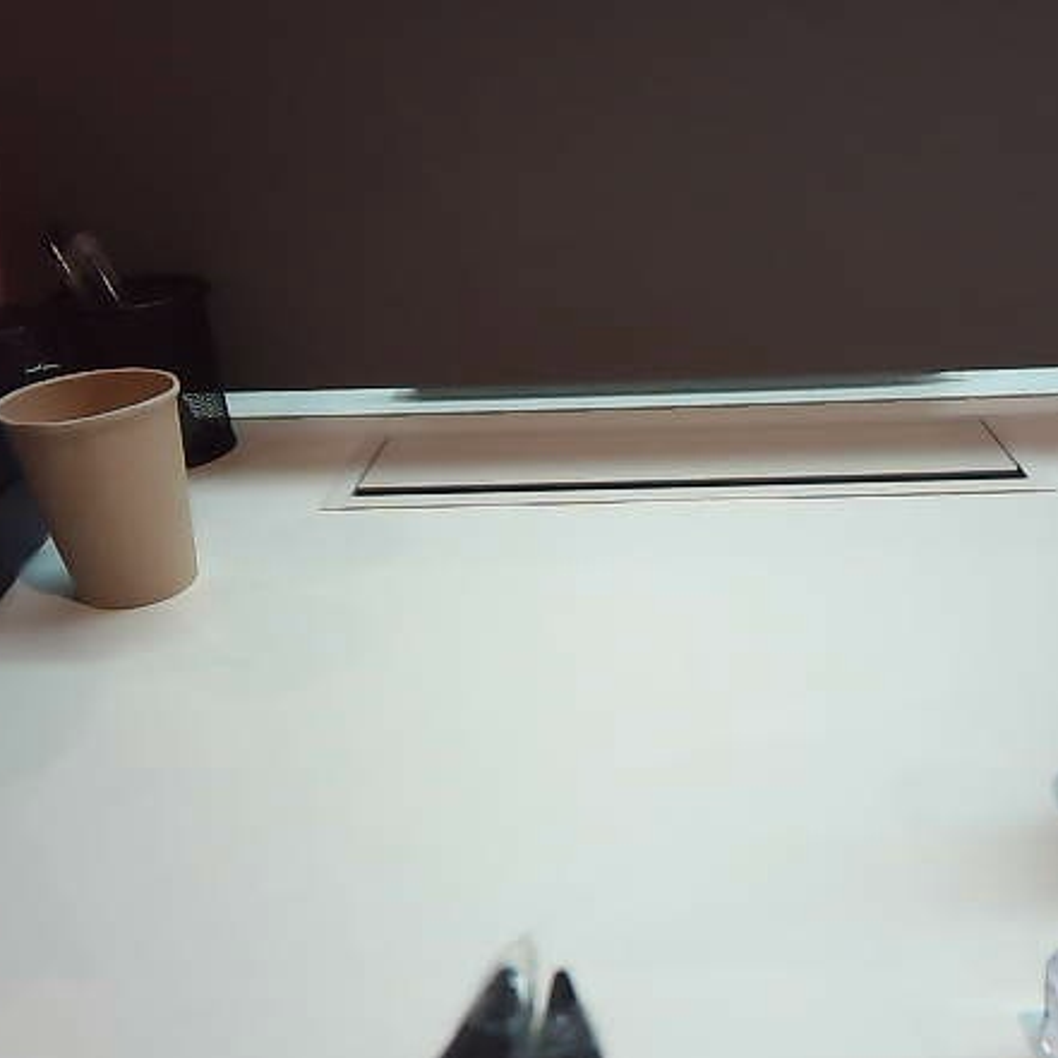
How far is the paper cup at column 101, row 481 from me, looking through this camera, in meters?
The camera sees the paper cup at column 101, row 481 at a depth of 0.463 m.
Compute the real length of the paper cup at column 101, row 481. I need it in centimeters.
The true length of the paper cup at column 101, row 481, not its pixel size, is 10.9 cm.
